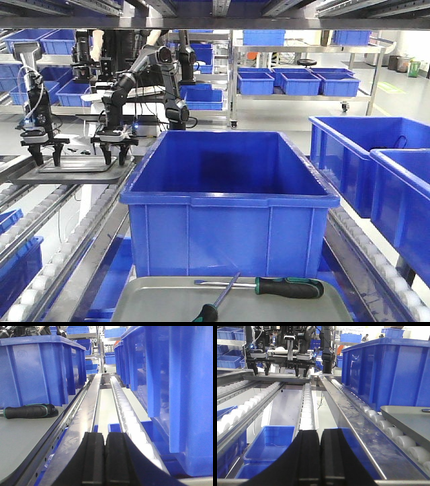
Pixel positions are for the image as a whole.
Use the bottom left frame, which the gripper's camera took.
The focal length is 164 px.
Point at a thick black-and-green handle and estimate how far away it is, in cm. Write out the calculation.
Position in the image: (30, 411)
Opposite edges: (3, 412), (57, 410)
Size in pixels = sqrt((57 - 3)^2 + (412 - 410)^2) = 54 px
Actual size ≈ 11.2 cm
Distance from the camera = focal length * actual size / size in pixels = 164 * 11.2 / 54 = 34.0 cm
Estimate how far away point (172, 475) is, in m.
0.233
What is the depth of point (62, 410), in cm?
36.6
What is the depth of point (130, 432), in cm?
29.2
